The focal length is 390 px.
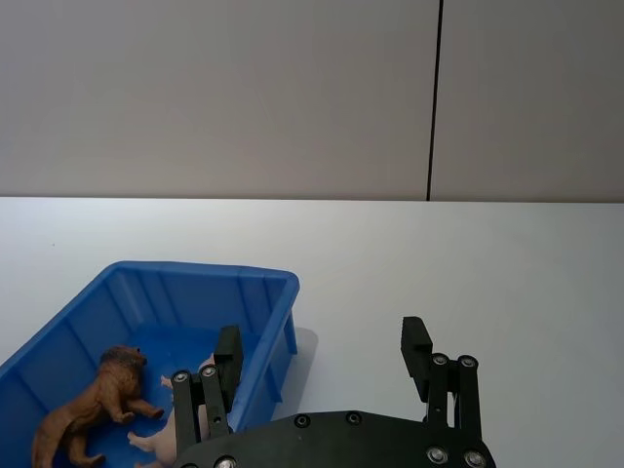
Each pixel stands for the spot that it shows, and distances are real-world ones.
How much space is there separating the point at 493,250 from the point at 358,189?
0.661ft

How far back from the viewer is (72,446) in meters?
0.256

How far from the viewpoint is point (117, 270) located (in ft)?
1.121

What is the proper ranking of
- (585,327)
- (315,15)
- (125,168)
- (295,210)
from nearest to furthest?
1. (585,327)
2. (315,15)
3. (295,210)
4. (125,168)

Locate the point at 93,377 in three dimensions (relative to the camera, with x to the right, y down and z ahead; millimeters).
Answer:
(-180, 118, 314)

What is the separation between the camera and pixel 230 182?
584 mm

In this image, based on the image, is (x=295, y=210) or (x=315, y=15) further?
(x=295, y=210)

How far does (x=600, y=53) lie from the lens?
1.302 feet

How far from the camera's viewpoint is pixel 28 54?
525 millimetres

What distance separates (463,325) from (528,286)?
0.287ft

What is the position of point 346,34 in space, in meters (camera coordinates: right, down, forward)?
(0.042, -0.232, 0.442)

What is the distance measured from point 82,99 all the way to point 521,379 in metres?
0.633

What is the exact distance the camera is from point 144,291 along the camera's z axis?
1.150 ft

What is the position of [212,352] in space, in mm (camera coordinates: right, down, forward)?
(-87, 104, 338)

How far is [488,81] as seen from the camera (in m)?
0.437

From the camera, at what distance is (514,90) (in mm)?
436

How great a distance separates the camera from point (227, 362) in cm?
15.8

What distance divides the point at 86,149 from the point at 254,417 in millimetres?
537

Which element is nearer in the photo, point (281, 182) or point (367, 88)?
point (367, 88)

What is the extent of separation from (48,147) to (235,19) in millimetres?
383

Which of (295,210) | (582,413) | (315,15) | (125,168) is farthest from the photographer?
(125,168)

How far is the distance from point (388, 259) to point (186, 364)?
0.233 m

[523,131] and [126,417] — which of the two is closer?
[126,417]
